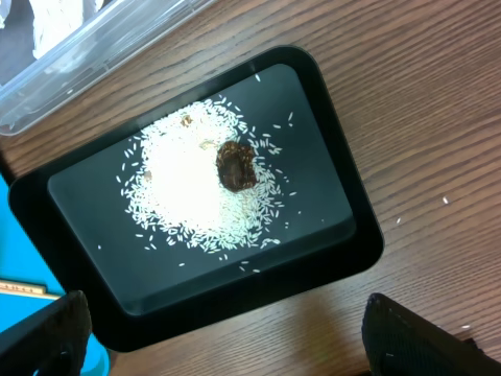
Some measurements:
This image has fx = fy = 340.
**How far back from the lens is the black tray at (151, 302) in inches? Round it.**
Approximately 14 inches

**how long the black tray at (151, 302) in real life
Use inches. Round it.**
Approximately 11 inches

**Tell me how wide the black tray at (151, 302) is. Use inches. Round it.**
Approximately 8 inches

